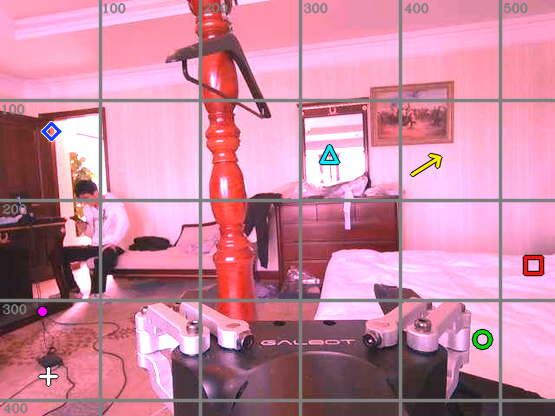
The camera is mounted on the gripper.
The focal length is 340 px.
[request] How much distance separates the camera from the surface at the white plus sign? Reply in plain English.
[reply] It's 1.9m away.
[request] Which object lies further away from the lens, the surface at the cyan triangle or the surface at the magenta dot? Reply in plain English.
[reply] The surface at the cyan triangle is farther.
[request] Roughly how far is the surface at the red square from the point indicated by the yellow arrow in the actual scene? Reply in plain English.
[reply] Best guess: 2.3m.
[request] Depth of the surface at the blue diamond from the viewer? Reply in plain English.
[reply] It's about 4.4m away.
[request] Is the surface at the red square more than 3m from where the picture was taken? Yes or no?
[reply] No.
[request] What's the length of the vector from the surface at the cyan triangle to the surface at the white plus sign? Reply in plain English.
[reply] Straight line: 3.0m.
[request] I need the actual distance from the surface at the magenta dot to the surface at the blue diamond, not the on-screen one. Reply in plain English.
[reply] Around 2.6m, point to point.
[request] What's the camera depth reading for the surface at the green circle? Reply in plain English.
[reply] Roughly 0.7m.
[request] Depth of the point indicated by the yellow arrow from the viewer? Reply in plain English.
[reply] I'd say 3.5m.
